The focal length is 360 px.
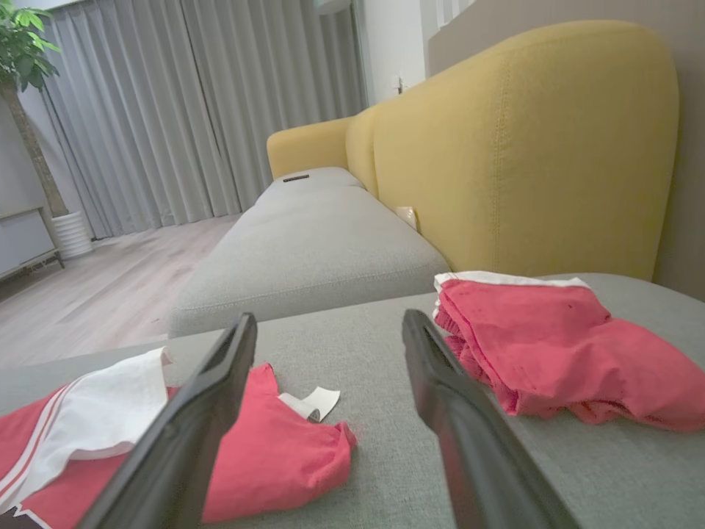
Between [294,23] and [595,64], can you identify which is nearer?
[595,64]

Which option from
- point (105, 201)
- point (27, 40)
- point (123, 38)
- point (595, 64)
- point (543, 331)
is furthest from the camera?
point (105, 201)

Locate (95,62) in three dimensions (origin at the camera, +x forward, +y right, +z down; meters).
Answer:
(3.221, -2.349, -1.856)

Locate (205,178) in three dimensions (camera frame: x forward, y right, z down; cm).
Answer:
(364.2, -149.6, -87.5)

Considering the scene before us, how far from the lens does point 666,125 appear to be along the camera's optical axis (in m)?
0.56

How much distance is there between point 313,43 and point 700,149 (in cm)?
350.3

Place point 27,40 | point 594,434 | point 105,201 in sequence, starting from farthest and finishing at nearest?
point 105,201, point 27,40, point 594,434

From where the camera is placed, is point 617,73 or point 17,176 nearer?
point 617,73

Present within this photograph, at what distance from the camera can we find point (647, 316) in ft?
1.19

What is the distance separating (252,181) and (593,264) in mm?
3502

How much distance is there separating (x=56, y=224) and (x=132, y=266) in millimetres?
1043

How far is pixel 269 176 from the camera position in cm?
371.5

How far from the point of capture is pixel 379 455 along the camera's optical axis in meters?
0.23

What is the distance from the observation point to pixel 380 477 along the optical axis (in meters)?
0.21

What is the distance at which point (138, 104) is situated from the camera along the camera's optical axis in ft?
11.07

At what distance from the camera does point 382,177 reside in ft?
4.96

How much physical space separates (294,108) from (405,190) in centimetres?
284.9

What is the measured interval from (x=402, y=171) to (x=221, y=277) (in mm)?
655

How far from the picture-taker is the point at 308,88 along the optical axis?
3.52 metres

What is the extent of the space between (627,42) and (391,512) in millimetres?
667

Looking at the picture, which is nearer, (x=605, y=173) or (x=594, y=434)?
(x=594, y=434)

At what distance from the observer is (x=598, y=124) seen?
1.802 ft

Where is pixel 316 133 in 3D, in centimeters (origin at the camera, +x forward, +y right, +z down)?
(278.5, -27.8, -97.9)
